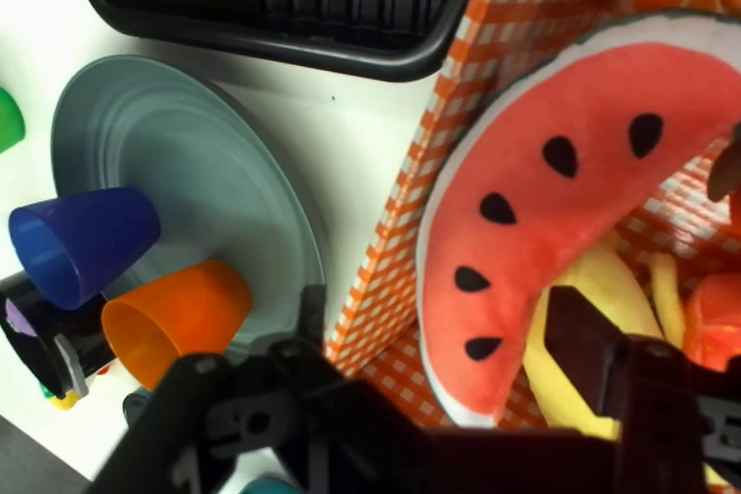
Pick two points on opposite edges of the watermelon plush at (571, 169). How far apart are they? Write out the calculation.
Actual size ≈ 11.7 cm
Edges: (421, 348), (702, 13)
Apparent size = √((702 − 421)² + (348 − 13)²) = 437 px
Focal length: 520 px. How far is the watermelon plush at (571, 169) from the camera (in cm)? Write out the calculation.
Distance from the camera = focal length × actual size / apparent size = 520 × 11.7 / 437 = 13.9 cm
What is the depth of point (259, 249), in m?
0.36
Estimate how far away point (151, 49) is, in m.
0.34
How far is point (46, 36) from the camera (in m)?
0.40
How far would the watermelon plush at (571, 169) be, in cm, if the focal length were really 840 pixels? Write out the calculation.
Distance from the camera = focal length × actual size / apparent size = 840 × 11.7 / 437 = 22.5 cm
